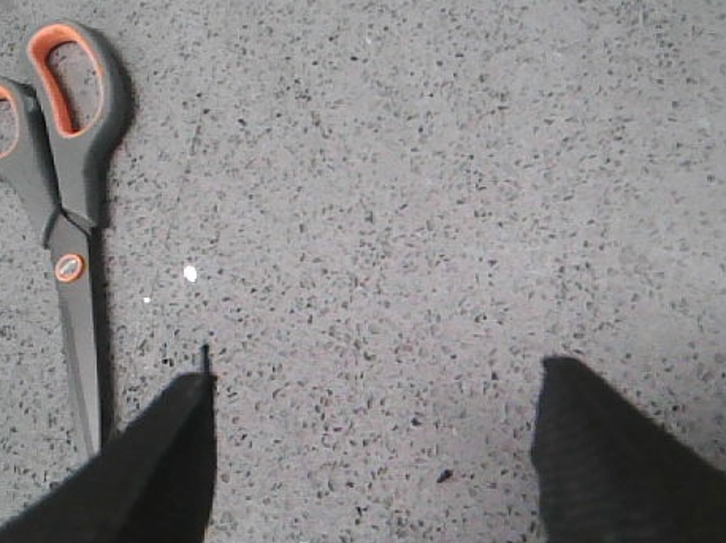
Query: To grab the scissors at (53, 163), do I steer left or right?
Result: Left, as far as I can tell.
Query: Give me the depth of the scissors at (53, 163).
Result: 30.7 centimeters.
